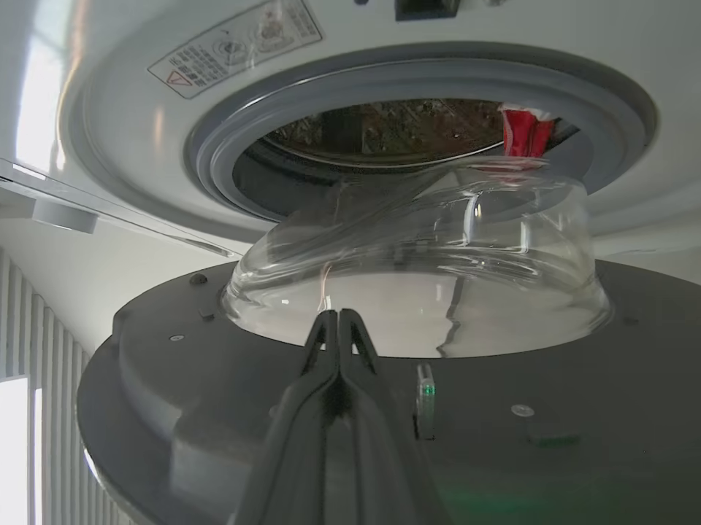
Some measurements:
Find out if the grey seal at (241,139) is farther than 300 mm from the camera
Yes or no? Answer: no
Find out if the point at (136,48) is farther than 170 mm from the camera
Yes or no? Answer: no
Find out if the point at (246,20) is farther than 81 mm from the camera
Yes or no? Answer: yes
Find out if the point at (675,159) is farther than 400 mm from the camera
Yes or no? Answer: no
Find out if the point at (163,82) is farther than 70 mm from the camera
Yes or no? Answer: yes
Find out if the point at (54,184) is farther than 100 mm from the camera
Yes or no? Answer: yes
